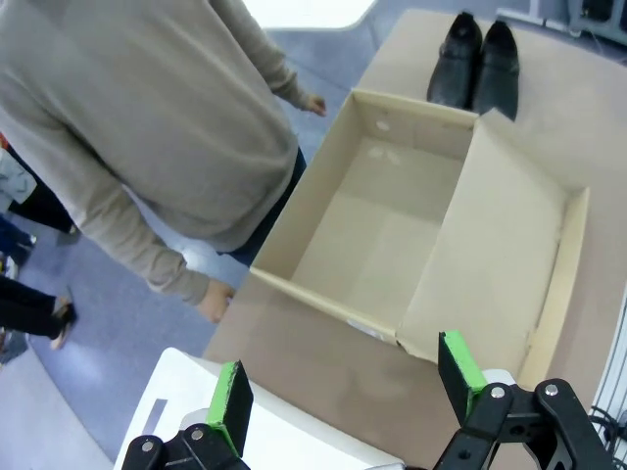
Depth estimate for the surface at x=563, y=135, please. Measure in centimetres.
about 52.3 cm

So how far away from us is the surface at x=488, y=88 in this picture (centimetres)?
about 53.7 cm

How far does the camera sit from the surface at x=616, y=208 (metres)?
about 0.448 m

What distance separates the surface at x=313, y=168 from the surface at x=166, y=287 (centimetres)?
about 33.5 cm

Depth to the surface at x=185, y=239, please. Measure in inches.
about 76.0 in

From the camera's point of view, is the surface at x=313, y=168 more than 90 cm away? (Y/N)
N

